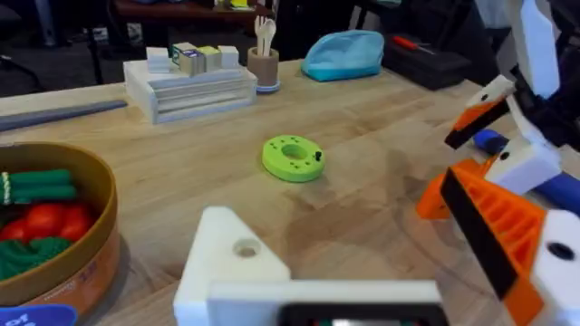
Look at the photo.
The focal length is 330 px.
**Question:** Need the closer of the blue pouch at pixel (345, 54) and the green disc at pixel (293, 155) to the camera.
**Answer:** green disc

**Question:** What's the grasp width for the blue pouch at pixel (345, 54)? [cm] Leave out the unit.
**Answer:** 9.6

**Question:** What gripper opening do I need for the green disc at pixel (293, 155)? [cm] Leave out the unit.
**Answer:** 8.7

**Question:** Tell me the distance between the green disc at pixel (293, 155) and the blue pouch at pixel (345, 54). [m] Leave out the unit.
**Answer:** 0.365

